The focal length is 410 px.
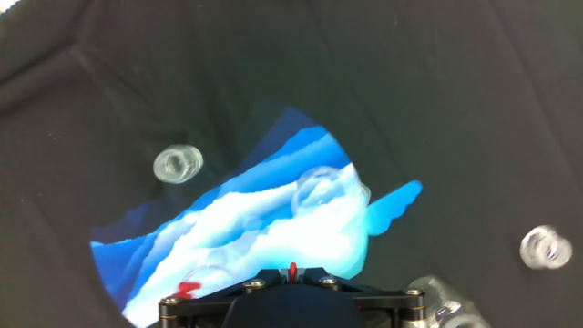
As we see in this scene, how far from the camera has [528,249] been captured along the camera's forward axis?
57.1 centimetres

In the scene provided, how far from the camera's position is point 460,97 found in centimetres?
55.1

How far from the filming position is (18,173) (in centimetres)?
53.0

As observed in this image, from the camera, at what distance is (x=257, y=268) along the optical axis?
0.557 m

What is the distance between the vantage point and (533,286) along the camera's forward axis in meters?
0.577

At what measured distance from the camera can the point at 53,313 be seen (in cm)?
54.8

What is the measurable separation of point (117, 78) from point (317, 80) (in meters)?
0.256

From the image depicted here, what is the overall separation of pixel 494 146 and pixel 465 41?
14.5 cm

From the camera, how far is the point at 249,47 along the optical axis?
0.532 metres

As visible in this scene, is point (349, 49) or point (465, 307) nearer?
point (465, 307)

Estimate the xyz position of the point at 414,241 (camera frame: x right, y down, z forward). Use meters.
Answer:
(0.164, 0.099, 0.565)

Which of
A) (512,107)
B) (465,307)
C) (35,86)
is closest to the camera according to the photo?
(465,307)

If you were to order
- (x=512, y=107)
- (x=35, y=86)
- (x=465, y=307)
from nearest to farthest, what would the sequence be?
(x=465, y=307)
(x=35, y=86)
(x=512, y=107)

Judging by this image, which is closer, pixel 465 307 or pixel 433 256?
pixel 465 307

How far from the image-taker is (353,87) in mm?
544

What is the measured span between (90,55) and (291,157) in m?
0.284

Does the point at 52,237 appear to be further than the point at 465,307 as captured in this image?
Yes

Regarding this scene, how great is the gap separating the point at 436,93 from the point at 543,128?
0.509 feet

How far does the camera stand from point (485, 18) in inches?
21.43

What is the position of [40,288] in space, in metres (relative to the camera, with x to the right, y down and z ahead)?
(-0.336, 0.157, 0.544)

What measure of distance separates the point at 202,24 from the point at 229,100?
0.332 feet

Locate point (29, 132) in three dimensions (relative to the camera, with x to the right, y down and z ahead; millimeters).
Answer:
(-339, -47, 526)

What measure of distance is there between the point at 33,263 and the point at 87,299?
0.084m
